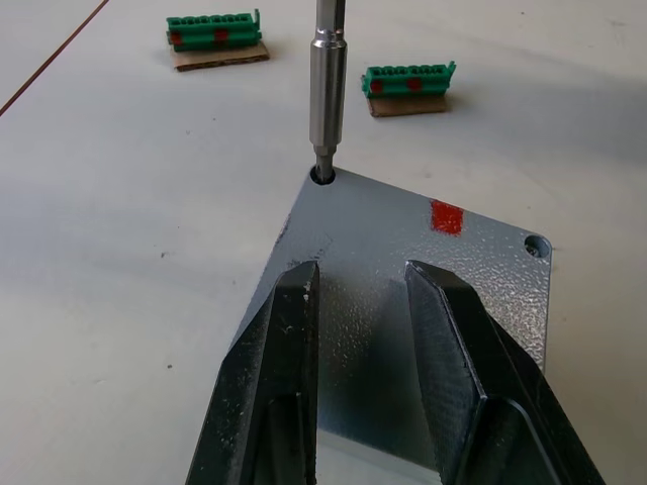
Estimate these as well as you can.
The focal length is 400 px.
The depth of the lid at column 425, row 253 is 10.8 cm.
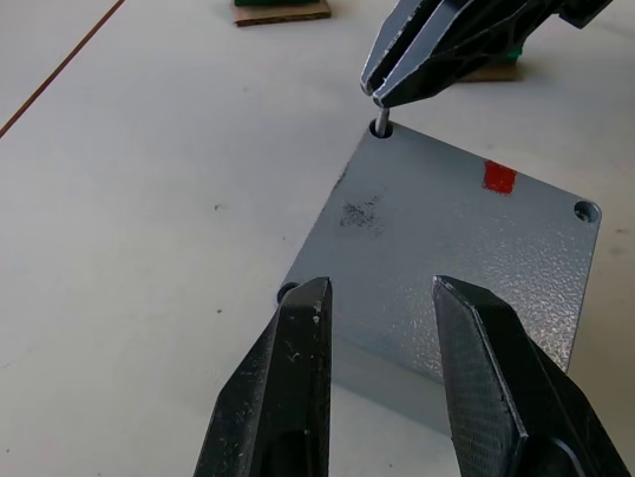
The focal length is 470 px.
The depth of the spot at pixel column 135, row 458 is 14.5 cm.
